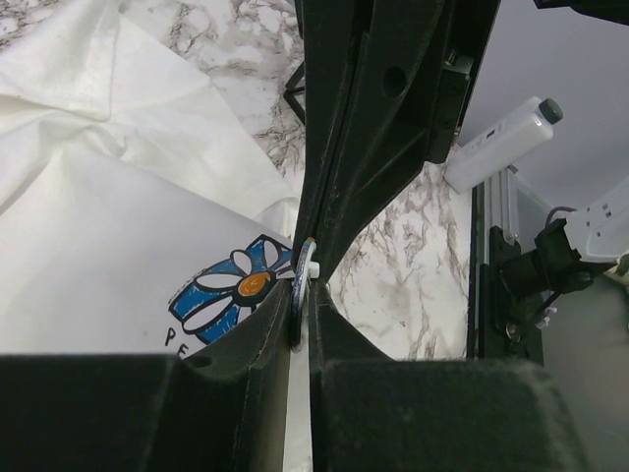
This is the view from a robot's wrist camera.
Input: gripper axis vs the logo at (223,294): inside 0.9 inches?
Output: No
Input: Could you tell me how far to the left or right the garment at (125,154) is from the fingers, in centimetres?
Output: For the garment at (125,154): 16.8 centimetres left.
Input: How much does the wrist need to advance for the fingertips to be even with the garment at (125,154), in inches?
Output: About 8.0 inches along the axis.
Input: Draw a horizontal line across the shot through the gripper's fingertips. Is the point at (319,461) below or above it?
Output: In the shot, the point at (319,461) is below the gripper's fingertips.
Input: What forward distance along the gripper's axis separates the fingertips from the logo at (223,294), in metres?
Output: That'd be 0.019 metres.
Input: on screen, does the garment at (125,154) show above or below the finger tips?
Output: In the image, the garment at (125,154) is above the finger tips.
